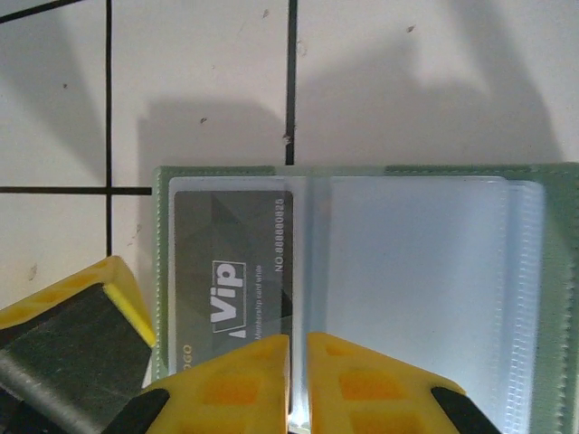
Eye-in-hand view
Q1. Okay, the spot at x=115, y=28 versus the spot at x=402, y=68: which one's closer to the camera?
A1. The spot at x=402, y=68.

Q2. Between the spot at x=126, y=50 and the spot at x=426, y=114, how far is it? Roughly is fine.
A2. 6in.

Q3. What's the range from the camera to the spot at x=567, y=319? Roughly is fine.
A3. 4in.

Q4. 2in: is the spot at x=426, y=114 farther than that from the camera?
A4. Yep.

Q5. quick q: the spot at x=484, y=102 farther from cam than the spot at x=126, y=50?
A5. Nope.

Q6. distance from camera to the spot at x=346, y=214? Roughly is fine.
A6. 5in.

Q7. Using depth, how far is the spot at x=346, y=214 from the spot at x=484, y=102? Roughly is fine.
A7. 2in.

